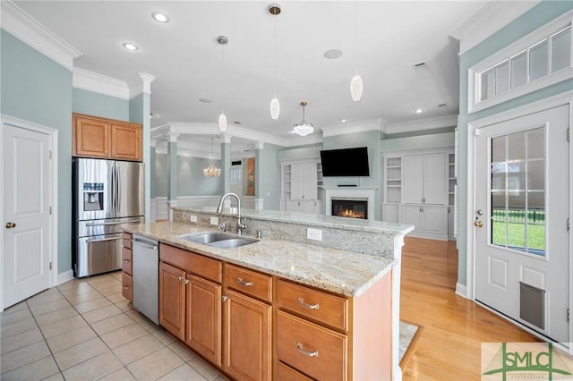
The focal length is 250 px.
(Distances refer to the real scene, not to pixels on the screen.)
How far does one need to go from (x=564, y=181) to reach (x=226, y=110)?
5.70 m

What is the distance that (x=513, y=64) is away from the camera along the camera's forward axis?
8.38 feet

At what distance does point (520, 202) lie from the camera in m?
2.47

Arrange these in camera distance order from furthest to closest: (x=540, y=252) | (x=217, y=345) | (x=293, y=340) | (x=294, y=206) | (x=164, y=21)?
(x=294, y=206) > (x=164, y=21) > (x=540, y=252) > (x=217, y=345) > (x=293, y=340)

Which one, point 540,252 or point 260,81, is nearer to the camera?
point 540,252

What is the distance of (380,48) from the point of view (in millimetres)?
3289

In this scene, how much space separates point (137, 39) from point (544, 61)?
4.35 meters

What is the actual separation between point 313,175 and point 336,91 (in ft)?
13.0

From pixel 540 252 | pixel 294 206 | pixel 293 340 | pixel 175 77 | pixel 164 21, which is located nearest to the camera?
pixel 293 340

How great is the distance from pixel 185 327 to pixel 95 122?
11.4ft

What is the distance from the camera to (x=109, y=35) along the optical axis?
9.95ft

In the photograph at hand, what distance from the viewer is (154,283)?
2258mm

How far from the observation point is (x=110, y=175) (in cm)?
381

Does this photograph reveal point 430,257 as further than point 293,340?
Yes

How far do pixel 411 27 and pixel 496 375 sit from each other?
3371 mm

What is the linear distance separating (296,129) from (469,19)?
269 cm

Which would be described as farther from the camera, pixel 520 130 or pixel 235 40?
pixel 235 40

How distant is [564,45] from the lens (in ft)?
6.88

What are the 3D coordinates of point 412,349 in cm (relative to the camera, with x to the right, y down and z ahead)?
(103, 130, 204)

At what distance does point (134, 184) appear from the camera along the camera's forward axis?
405 cm

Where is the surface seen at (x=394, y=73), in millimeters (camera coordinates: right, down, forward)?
(1726, -1869, 3990)

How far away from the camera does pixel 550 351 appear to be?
202cm

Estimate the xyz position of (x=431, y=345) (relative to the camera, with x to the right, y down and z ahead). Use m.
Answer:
(1.23, 1.32, 2.12)
